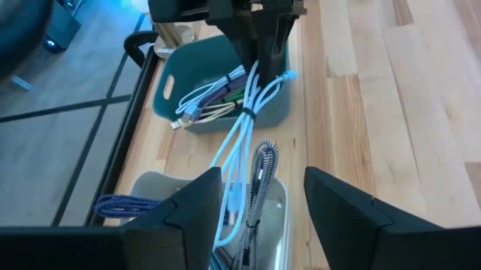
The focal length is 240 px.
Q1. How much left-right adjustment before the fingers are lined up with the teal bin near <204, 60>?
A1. Close to 3.0 in left.

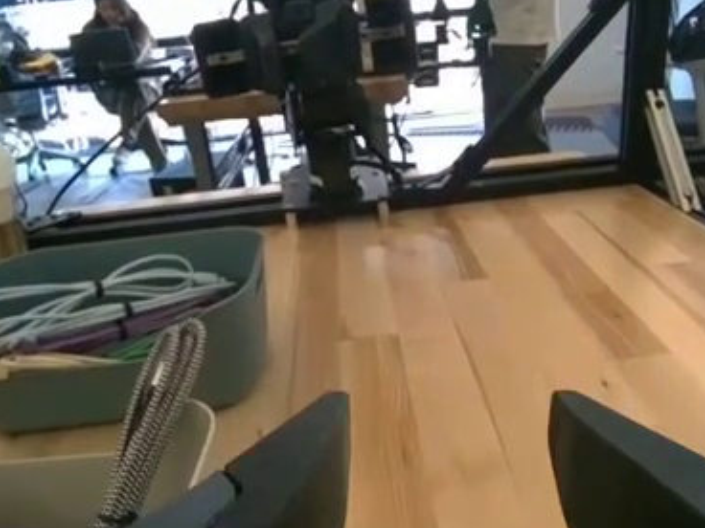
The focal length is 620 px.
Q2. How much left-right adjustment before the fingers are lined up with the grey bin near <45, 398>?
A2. Close to 8.9 in left.

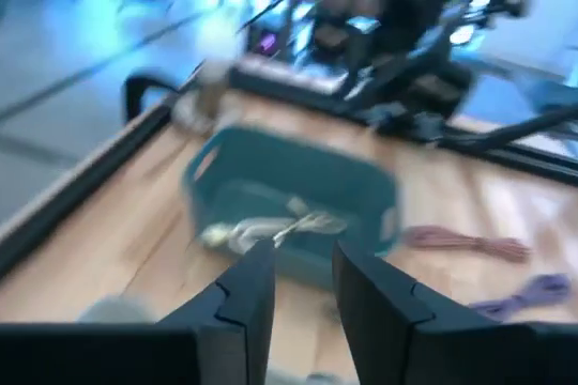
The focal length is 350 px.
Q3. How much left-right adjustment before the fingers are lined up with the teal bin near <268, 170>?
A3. Close to 0.7 in left.

